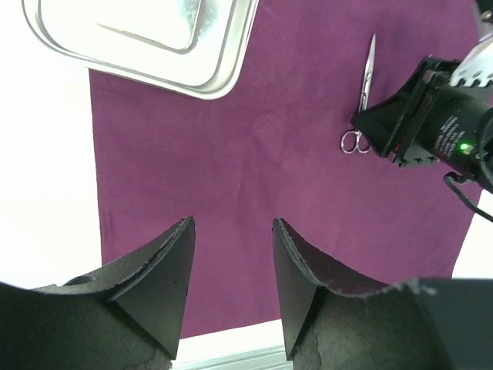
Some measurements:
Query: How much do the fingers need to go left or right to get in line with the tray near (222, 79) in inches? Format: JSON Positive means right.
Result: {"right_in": -0.7}
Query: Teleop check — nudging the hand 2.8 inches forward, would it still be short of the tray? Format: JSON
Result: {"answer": true}
